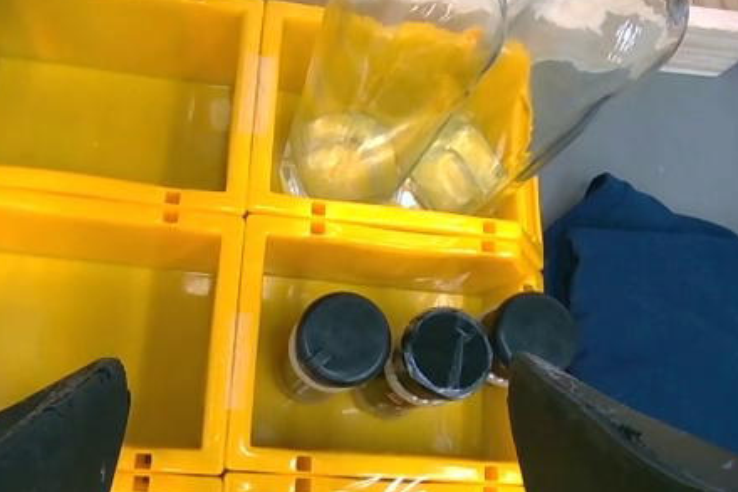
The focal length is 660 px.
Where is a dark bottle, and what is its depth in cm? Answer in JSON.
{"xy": [441, 360], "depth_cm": 28.1}
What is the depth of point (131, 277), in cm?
37.2
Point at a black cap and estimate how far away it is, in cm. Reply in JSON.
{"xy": [344, 334], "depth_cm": 27.7}
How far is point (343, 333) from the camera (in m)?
0.277
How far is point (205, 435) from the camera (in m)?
0.288
